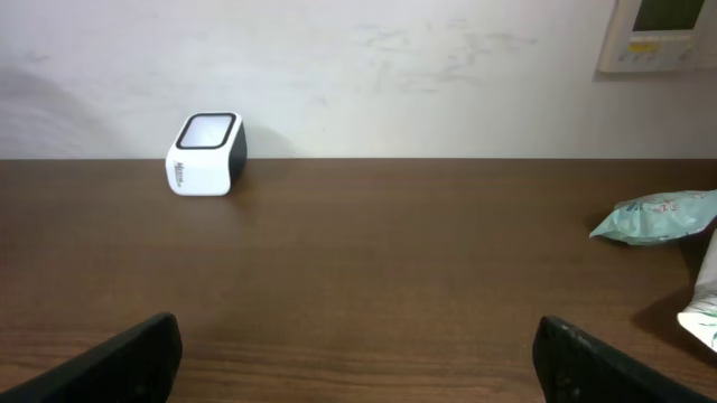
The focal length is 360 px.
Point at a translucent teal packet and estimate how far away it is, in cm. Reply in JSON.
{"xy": [655, 218], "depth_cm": 37.9}
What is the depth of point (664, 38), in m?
0.520
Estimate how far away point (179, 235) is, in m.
0.438
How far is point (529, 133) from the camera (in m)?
0.603
